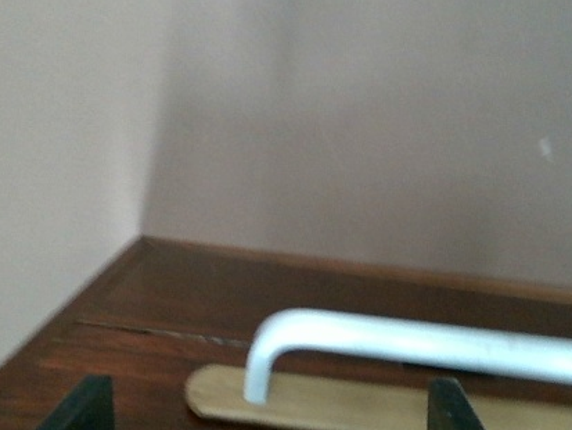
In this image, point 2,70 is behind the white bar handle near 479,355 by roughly 14 centimeters.
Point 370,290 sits 30 centimeters from the camera.
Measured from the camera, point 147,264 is 31 centimeters away.
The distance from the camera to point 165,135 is 32 centimeters.
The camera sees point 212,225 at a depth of 34 centimeters.
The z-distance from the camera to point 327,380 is 21 centimeters.
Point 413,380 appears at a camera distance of 21 centimeters.
